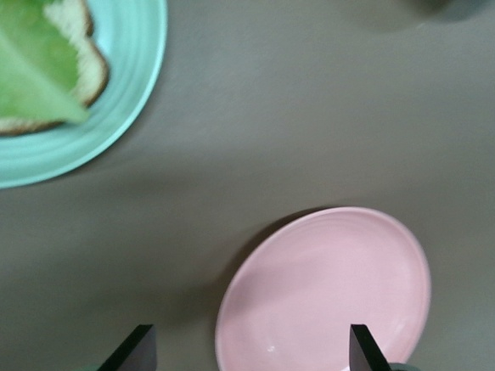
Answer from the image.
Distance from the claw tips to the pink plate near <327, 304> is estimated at 14.7 centimetres.
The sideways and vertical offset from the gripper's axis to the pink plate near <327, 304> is 5.8 centimetres right and 3.7 centimetres down.
